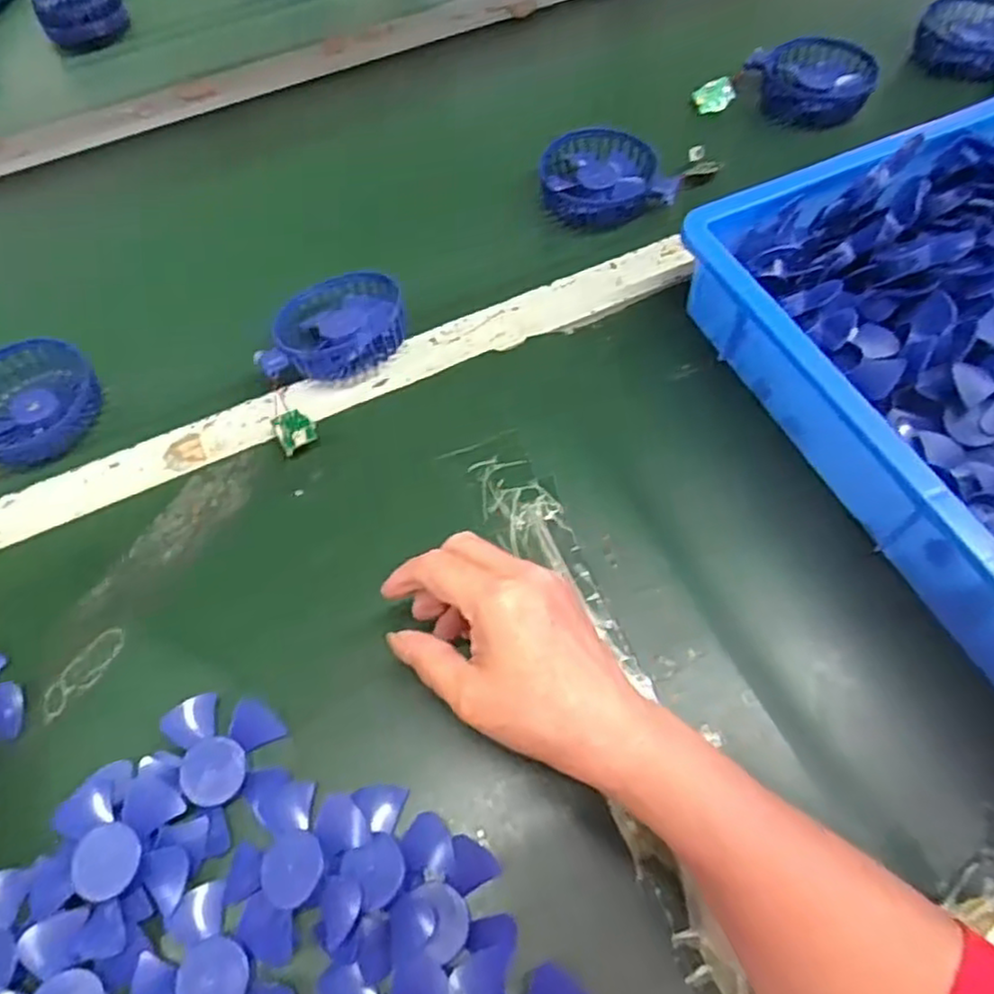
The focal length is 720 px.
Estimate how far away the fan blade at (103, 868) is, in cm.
33.9
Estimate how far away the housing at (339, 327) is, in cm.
49.5
